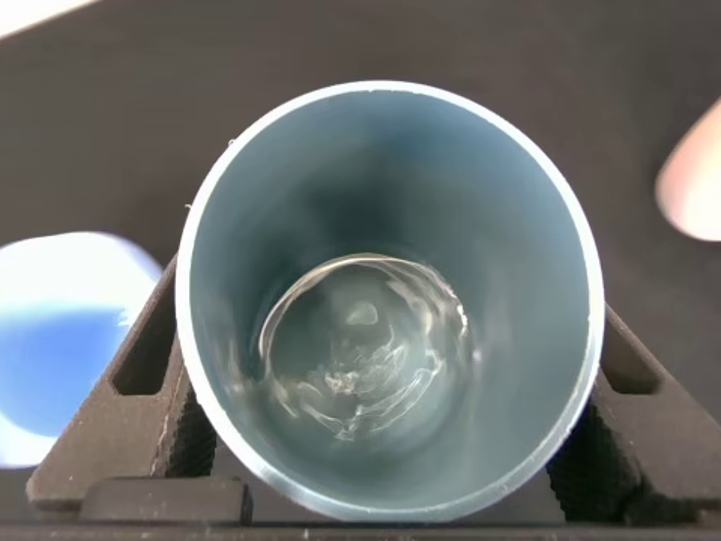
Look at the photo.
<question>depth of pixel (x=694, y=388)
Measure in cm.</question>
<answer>Around 25.7 cm</answer>
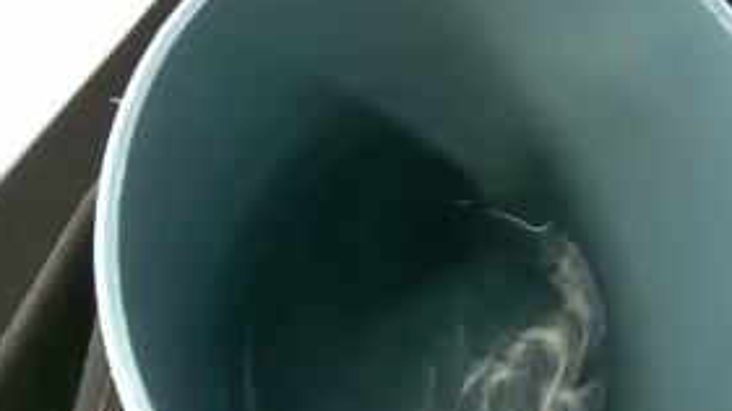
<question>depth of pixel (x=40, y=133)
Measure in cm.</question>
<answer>Around 49.5 cm</answer>
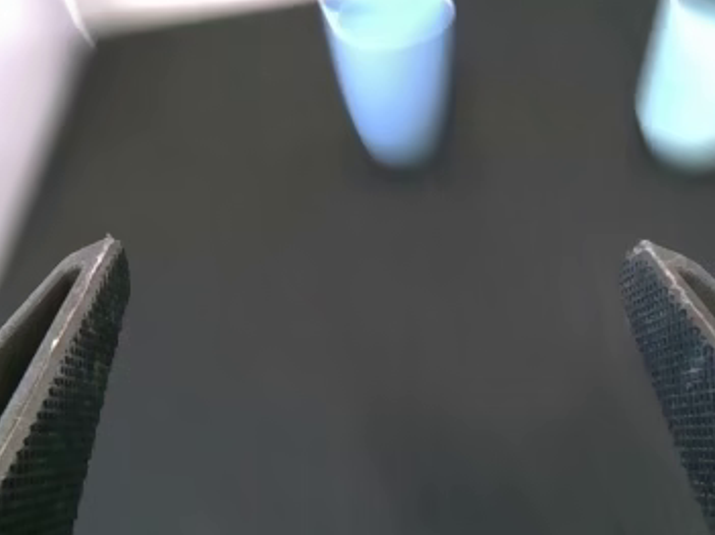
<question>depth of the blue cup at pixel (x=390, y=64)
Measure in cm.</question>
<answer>Around 41.0 cm</answer>
